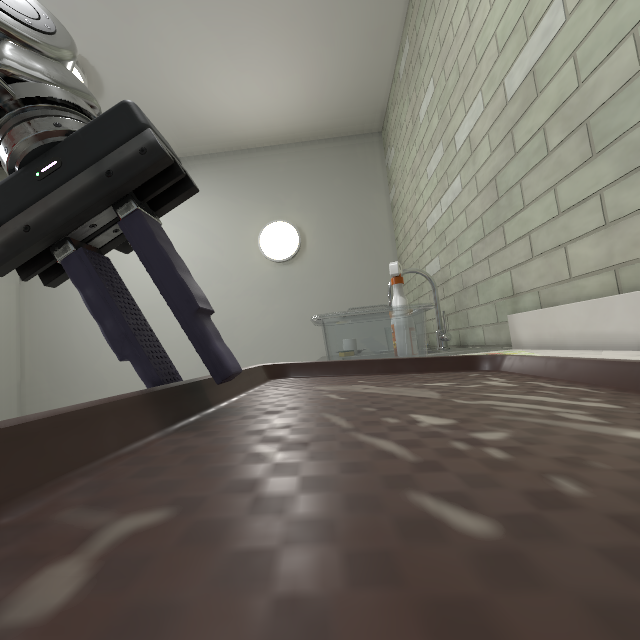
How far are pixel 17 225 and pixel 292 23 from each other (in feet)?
6.33

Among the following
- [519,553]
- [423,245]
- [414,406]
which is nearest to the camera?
[519,553]

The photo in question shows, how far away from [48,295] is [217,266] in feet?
4.37

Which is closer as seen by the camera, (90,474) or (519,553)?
(519,553)

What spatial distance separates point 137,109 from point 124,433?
0.618 feet

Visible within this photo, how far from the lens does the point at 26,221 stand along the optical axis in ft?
0.60

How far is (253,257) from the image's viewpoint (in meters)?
2.31

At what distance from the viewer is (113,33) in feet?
4.84

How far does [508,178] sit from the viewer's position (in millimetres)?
841

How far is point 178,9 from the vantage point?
1.40 metres

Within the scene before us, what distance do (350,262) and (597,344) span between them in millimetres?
1774

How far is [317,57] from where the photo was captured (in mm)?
1702

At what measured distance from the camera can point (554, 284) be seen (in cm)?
71.3

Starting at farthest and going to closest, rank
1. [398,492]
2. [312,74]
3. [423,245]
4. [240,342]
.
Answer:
[240,342]
[312,74]
[423,245]
[398,492]

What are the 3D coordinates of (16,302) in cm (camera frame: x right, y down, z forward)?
(-231.4, -13.3, 235.2)

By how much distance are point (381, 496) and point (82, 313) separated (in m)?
2.91

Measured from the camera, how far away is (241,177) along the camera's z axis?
2373 mm

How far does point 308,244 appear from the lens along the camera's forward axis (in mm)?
2299

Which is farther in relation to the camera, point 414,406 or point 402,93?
point 402,93

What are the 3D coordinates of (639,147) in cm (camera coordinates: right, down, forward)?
(51.1, -27.6, 49.3)

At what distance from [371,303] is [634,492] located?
7.195 ft

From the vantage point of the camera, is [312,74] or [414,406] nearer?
[414,406]

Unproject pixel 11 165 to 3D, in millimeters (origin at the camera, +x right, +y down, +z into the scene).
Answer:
(-185, -93, 185)
